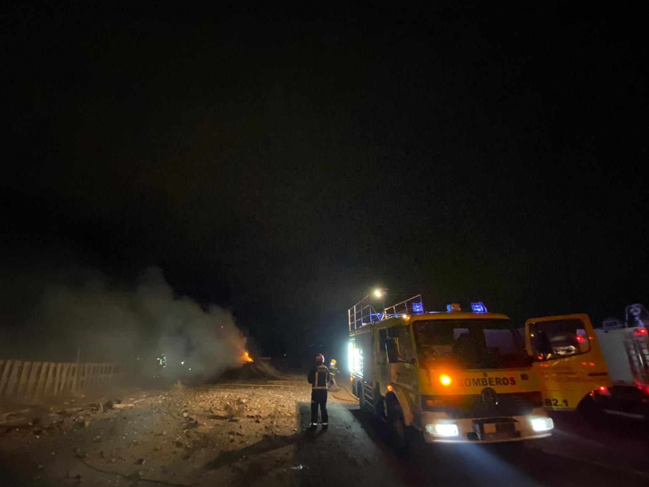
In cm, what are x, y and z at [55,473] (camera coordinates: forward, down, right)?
(471, 304, -354)

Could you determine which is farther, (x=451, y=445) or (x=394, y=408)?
(x=394, y=408)

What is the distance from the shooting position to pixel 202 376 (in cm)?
1950

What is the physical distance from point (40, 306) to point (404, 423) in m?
15.8

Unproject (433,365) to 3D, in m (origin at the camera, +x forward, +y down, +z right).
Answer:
(5.90, 2.00, 1.77)

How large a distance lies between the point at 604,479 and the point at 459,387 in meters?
2.11

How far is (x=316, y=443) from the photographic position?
6.79 meters

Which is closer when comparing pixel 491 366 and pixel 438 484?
pixel 438 484

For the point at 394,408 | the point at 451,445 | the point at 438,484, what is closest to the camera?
the point at 438,484

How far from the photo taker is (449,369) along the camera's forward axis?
580 centimetres

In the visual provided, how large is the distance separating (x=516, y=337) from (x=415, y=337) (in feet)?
6.02

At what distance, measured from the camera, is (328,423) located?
336 inches

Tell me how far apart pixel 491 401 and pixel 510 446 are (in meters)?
1.55

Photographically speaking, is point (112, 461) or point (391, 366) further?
point (391, 366)

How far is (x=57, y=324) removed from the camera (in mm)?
15222

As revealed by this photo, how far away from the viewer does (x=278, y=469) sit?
5.26 meters

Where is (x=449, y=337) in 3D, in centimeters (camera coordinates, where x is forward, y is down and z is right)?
(670, 175, 232)

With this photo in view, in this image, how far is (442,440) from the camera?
5334 millimetres

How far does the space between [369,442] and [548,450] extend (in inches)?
123

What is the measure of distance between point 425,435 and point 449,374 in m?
0.97

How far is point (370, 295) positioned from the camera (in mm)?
11519

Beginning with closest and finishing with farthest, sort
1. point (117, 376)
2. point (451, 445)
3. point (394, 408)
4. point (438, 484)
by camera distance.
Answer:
point (438, 484) → point (451, 445) → point (394, 408) → point (117, 376)

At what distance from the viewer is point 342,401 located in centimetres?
1235
